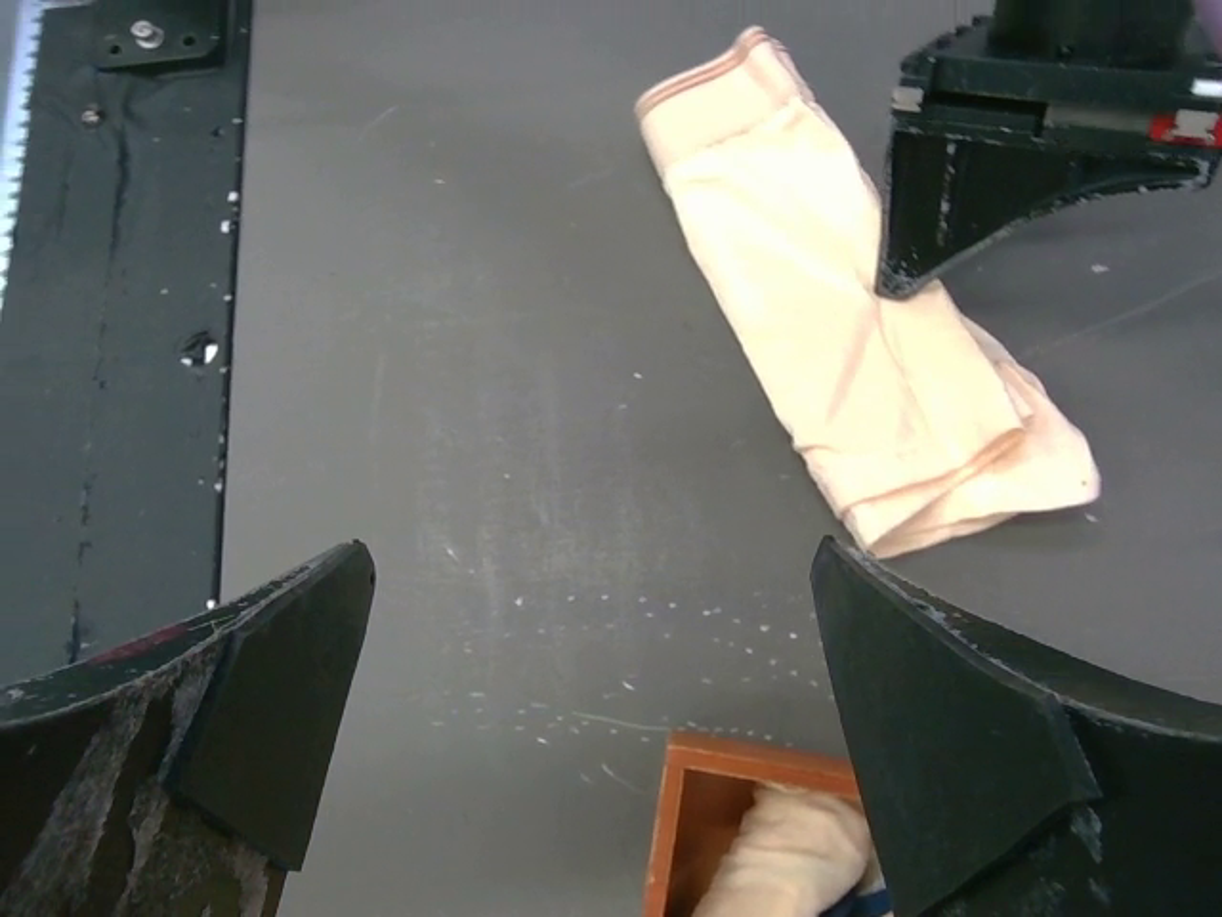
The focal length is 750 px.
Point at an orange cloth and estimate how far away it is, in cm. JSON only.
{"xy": [930, 440], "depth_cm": 29.6}
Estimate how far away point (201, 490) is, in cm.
33.7
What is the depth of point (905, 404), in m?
0.302
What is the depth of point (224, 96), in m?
0.388
